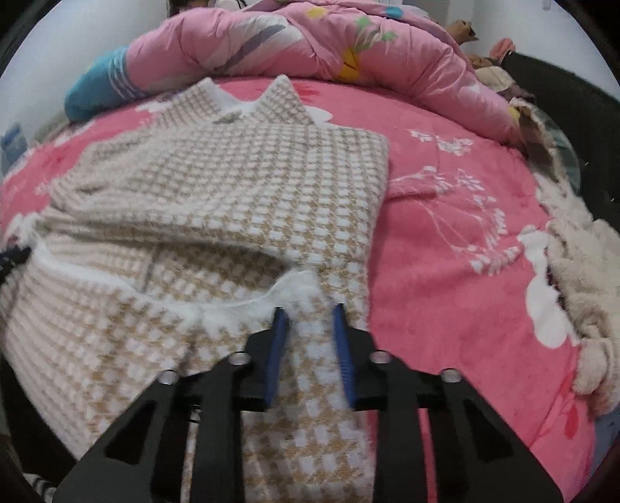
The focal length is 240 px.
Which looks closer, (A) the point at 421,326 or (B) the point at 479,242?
(A) the point at 421,326

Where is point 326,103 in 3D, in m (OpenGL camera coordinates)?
(0.037, 0.291, -0.387)

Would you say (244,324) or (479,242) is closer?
(244,324)

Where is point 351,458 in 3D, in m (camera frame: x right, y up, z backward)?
(0.020, -0.092, -0.077)

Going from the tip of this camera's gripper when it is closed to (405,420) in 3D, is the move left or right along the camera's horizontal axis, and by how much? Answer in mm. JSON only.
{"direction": "right", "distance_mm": 25}

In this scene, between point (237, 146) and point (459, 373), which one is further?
point (237, 146)

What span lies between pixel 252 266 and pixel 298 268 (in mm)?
35

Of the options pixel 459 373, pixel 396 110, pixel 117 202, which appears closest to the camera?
pixel 459 373

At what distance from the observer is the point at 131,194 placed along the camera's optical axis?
16.3 centimetres

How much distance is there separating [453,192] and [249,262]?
234mm

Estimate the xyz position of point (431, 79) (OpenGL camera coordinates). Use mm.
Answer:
(295, 418, -390)

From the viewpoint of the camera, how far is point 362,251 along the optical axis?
0.481 feet

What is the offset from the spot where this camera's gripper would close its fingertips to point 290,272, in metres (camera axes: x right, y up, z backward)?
(-0.011, 0.026, -0.011)

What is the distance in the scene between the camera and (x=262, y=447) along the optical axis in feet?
0.298

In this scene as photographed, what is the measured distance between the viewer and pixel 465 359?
0.133 metres

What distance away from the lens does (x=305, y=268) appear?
138 millimetres

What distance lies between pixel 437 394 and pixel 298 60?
656mm

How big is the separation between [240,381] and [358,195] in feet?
0.484

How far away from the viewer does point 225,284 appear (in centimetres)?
14.9

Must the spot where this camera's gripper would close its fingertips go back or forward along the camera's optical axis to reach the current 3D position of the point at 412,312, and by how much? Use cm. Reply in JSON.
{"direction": "forward", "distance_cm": 2.7}

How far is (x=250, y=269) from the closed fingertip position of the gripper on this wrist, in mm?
53

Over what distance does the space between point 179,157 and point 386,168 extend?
199 millimetres

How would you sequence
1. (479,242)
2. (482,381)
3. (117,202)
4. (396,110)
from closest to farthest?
(482,381) < (117,202) < (479,242) < (396,110)

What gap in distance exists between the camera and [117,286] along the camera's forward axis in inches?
4.86

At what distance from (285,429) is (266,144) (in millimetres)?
222

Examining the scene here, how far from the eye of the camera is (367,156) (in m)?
0.205

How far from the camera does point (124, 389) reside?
9.6 cm
